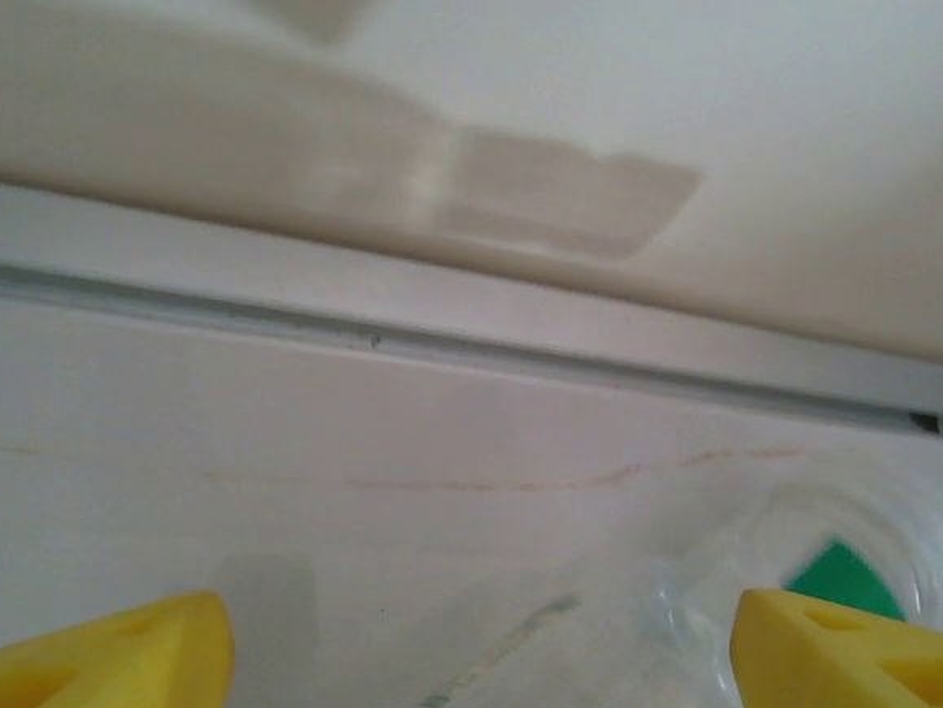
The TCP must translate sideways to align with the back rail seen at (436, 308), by 11 millimetres to the left.
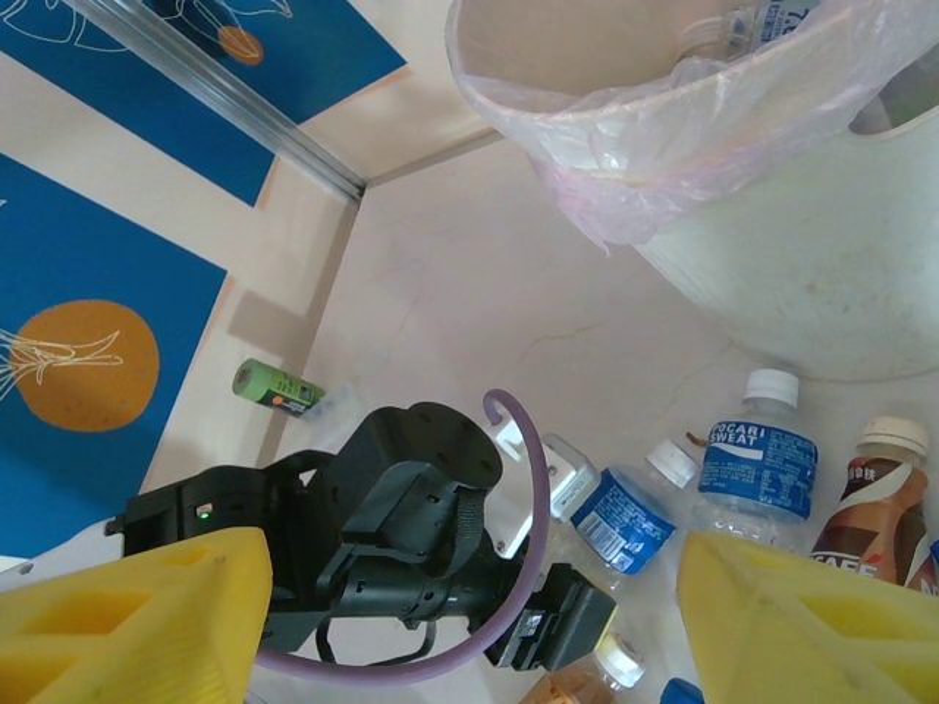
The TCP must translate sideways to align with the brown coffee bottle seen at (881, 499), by 222 millimetres to the right.
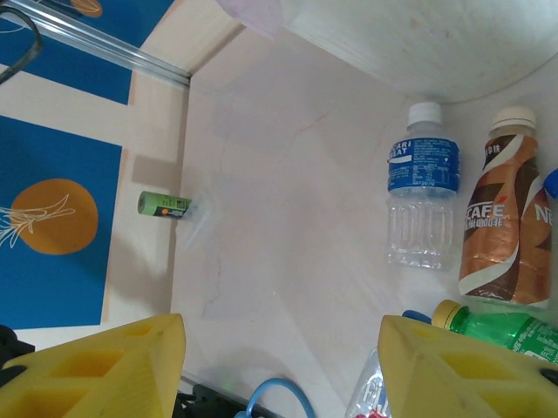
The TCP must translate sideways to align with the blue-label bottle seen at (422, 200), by 127 millimetres to the right.
